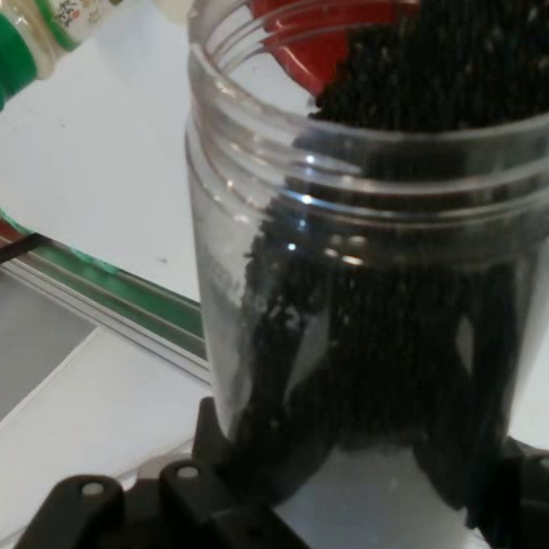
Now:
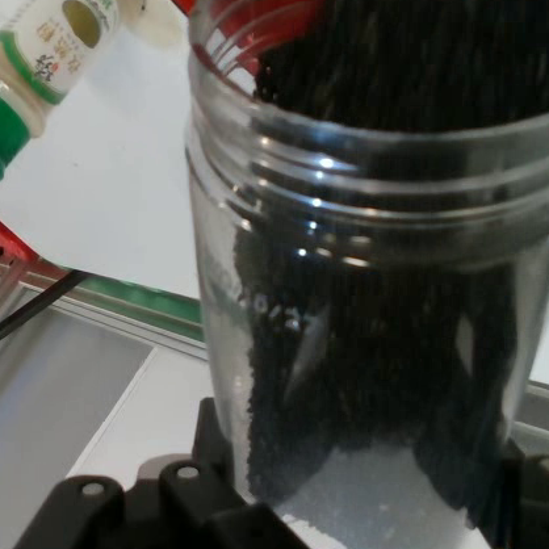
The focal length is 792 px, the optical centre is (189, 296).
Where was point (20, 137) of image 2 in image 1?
[27, 74]
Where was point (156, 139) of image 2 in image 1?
[152, 114]
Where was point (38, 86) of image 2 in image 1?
[56, 28]
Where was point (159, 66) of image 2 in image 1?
[172, 40]
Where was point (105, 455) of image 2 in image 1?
[28, 422]
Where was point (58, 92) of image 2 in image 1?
[73, 40]
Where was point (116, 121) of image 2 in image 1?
[115, 88]
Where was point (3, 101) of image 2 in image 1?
[19, 35]
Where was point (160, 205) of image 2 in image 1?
[140, 181]
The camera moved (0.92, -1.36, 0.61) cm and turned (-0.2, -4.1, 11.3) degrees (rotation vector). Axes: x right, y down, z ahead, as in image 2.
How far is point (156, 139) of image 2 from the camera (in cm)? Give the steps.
In image 1: (152, 114)
Lens distortion: small
With the camera's turn undone = (152, 114) rotated by (0.2, 4.1, -11.3) degrees = (173, 117)
Disparity in y = 117 − 139 = -22 px
Pixels from centre = 117 − 296 = -179 px
Depth = (focal length × move down − pixels from centre × move ahead) / disparity = (792 × (-1.36) − (-179) × 0.61) / (-22) = (-1077.12 − (-109.19)) / (-22) = -967.93 / (-22) = 44.0 cm
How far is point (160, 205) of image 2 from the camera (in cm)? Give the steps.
In image 1: (140, 181)
Lens distortion: small
With the camera's turn undone = (140, 181) rotated by (0.2, 4.1, -11.3) degrees = (175, 185)
Disparity in y = 185 − 205 = -20 px
Pixels from centre = 185 − 296 = -111 px
Depth = (focal length × move down − pixels from centre × move ahead) / disparity = (792 × (-1.36) − (-111) × 0.61) / (-20) = (-1077.12 − (-67.71)) / (-20) = -1009.41 / (-20) = 50.5 cm
